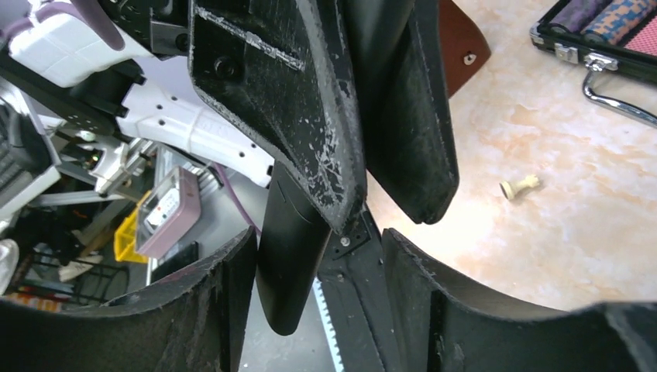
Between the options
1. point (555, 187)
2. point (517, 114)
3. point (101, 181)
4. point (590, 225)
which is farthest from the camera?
point (101, 181)

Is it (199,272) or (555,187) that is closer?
(199,272)

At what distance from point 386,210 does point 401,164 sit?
43.2 centimetres

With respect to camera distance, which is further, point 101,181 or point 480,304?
point 101,181

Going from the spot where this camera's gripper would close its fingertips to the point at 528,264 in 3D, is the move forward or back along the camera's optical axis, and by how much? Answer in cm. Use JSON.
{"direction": "forward", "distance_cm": 21.0}

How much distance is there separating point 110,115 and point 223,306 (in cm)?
39.3

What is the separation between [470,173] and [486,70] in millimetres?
171

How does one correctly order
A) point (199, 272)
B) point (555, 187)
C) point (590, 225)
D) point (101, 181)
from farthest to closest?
point (101, 181)
point (555, 187)
point (590, 225)
point (199, 272)

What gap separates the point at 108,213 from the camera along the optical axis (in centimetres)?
281.4

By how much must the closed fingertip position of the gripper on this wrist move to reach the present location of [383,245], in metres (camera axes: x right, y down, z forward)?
(0.027, 0.004, -0.007)

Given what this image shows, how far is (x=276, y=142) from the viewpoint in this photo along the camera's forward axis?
0.264ft

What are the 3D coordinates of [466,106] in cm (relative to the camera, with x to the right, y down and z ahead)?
(20.2, -12.0, 49.1)

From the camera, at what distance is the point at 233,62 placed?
0.339 ft

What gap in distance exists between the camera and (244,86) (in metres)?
0.103

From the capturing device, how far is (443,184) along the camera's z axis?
0.066 metres

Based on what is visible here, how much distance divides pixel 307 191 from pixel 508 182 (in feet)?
1.256

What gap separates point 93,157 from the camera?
1.268 metres

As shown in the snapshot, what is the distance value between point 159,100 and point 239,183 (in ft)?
1.245

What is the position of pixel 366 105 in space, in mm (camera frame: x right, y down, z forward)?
(8, -18, 74)

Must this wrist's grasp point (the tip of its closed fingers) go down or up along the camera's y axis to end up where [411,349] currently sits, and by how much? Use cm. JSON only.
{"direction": "down", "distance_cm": 2.7}

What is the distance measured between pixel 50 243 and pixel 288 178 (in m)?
3.469

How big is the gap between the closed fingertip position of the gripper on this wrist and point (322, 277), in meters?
0.371

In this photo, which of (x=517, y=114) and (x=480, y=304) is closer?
(x=480, y=304)

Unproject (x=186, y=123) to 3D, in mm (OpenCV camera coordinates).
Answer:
(-177, -80, 414)

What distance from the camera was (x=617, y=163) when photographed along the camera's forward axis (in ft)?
1.142

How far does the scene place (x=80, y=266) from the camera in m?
2.824

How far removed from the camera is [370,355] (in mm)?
411
